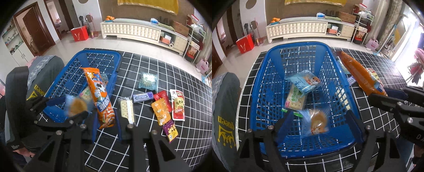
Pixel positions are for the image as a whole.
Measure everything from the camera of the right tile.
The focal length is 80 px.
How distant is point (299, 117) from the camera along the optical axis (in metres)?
0.222

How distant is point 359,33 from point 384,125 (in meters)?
1.791

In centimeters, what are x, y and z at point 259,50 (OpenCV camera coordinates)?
(-113.6, -72.1, 109.3)

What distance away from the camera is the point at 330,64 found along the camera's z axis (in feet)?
0.634

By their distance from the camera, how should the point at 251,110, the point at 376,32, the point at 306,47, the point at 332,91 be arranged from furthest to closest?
1. the point at 376,32
2. the point at 306,47
3. the point at 332,91
4. the point at 251,110

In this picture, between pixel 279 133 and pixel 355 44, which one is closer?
pixel 279 133

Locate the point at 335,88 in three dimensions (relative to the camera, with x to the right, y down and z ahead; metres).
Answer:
(0.037, -0.001, 0.181)

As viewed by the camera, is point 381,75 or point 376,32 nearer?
point 381,75

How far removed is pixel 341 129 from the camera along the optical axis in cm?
14.7

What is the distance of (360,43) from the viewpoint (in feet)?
4.878

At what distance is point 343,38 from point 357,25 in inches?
18.02

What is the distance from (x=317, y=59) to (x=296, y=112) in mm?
175

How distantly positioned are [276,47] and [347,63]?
0.674 feet

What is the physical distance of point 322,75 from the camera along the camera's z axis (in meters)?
0.257

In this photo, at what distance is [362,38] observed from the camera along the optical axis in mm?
1416

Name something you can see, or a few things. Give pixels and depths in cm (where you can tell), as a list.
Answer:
- pale blue squirrel packet [304, 83]: 23.0 cm
- grey chair cover [223, 112]
- cracker pack [294, 100]: 23.4 cm
- blue plastic basket [267, 74]: 17.0 cm
- round bun [318, 123]: 20.9 cm

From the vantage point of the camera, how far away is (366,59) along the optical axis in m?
0.432

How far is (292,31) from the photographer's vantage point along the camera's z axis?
1.164m
